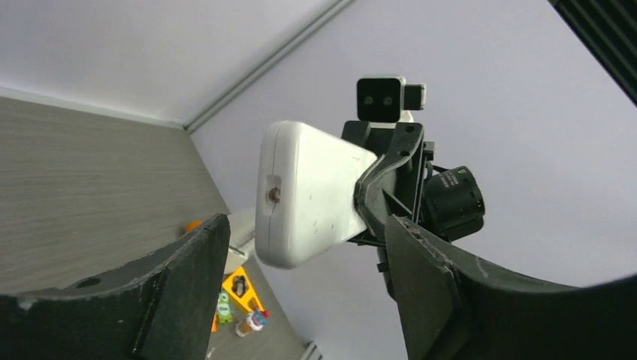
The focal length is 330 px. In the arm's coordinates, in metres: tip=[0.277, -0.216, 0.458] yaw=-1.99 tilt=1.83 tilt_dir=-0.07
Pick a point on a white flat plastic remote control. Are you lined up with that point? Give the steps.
White flat plastic remote control: pixel (307, 193)
Where the gripper would land if lowered straight down: (311, 220)
Offset right in the image ≈ -0.020 m
Offset up in the image ≈ -0.020 m, ignoring height (the point only appears above the landing spot because of the viewpoint)
Image right, in the arm's axes = (cos(yaw), sin(yaw)) = (cos(-1.99), sin(-1.99)) = (-0.407, -0.913)
Image up, in the arm's axes = (-sin(yaw), cos(yaw)) = (0.913, -0.407)
Move = offset right × image right + offset up × image up = -0.020 × (-0.407, -0.913) + (-0.020) × (0.913, -0.407) = (-0.010, 0.026) m
Target = tip + move = (0.277, -0.216) + (-0.010, 0.026) = (0.267, -0.190) m
Length of the move = √((-0.010)² + 0.026²) = 0.028 m
Lined up (within 0.02 m)? 0.028 ≥ 0.02, so no
